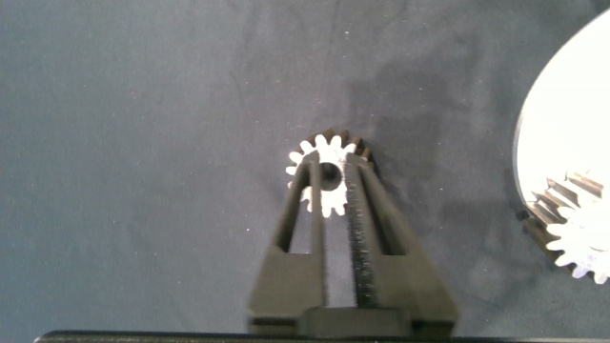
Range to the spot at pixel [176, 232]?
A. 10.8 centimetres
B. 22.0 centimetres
B. 22.0 centimetres
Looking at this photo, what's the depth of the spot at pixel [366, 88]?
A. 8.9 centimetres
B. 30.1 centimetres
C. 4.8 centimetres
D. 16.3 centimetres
D. 16.3 centimetres
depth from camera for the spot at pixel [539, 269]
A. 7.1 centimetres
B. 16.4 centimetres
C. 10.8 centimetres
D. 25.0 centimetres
B. 16.4 centimetres
